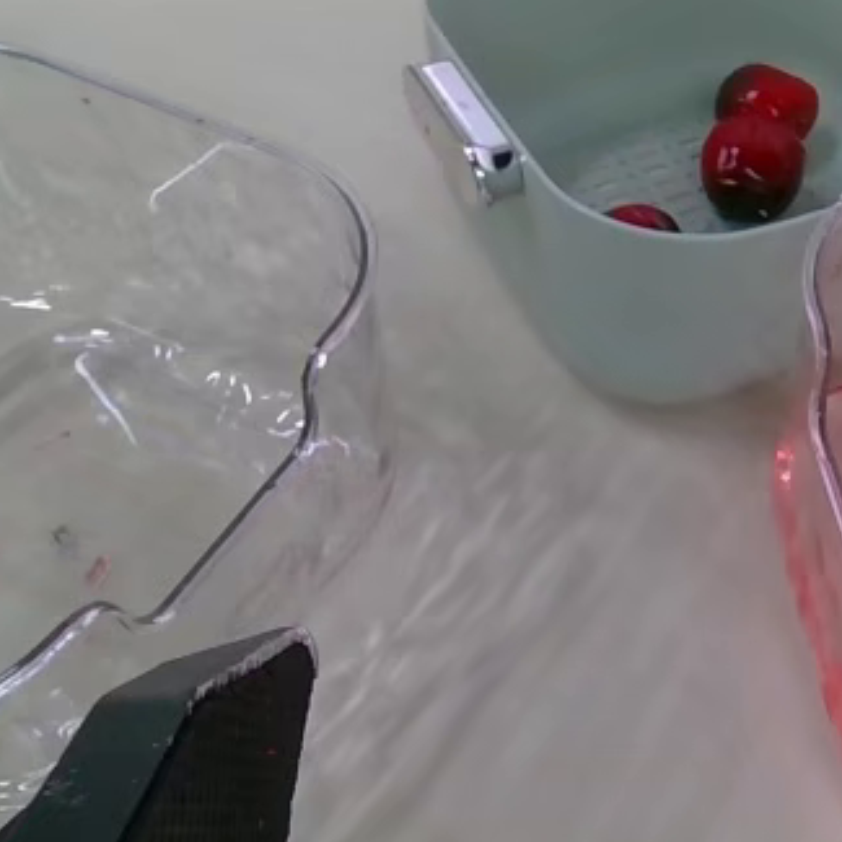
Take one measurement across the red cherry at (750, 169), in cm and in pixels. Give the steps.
True size ≈ 3.0 cm
Edges: (700, 169), (801, 169)
Apparent size = 801 - 700 = 101 px
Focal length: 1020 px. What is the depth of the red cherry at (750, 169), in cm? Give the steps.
Depth = focal length * true size / apparent size = 1020 * 3.0 / 101 = 30.3 cm
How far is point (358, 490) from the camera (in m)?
0.257
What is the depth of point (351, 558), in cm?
24.7
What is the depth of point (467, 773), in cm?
22.0
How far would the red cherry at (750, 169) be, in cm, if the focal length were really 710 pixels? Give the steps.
Depth = focal length * true size / apparent size = 710 * 3.0 / 101 = 21.1 cm
